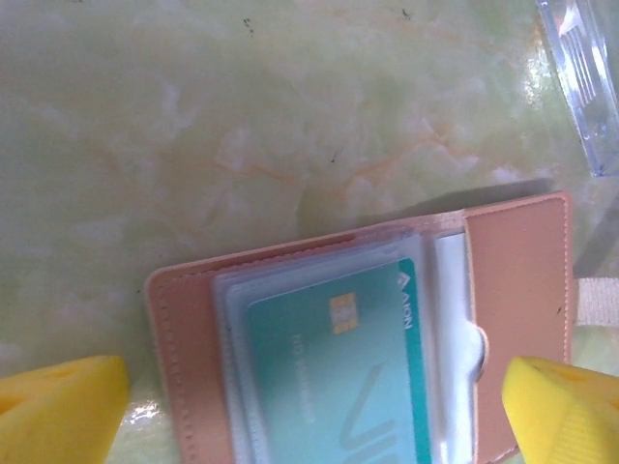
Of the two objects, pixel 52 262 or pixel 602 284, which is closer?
pixel 52 262

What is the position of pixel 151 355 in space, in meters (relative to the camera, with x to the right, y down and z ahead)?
(-0.041, 0.032, 0.097)

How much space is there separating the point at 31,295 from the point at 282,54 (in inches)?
3.39

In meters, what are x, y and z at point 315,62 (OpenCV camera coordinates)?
(0.002, -0.049, 0.109)

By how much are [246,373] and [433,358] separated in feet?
0.214

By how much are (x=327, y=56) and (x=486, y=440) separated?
0.153 meters

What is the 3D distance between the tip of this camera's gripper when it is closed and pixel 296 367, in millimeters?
14

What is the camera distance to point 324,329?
0.108m

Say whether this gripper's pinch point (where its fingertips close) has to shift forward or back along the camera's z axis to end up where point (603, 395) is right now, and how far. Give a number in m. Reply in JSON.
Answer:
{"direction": "back", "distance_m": 0.026}

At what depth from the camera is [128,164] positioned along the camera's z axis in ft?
0.297

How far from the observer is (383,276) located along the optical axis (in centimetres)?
11.4

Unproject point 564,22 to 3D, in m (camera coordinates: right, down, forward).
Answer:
(0.104, -0.085, 0.154)

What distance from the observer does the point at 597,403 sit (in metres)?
0.066

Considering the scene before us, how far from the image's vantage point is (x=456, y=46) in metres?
0.131

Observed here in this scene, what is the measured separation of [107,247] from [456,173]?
0.114 metres

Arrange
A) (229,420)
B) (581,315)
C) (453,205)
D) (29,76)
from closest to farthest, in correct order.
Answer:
(29,76)
(229,420)
(453,205)
(581,315)

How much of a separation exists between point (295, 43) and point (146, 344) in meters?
0.090

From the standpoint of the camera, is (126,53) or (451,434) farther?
(451,434)

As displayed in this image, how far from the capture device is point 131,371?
9.5cm

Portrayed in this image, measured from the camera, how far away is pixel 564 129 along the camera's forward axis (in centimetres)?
16.1

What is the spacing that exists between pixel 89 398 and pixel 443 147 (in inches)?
4.94

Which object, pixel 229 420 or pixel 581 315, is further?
pixel 581 315

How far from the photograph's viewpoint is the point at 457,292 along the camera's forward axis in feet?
0.422

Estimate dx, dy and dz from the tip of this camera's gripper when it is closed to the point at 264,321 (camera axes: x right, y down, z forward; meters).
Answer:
(-0.013, -0.006, 0.006)

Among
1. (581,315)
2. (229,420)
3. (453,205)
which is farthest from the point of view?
(581,315)

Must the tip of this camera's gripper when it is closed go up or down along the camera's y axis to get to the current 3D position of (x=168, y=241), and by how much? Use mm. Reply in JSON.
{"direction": "up", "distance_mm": 27}

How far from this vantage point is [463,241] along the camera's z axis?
128 mm
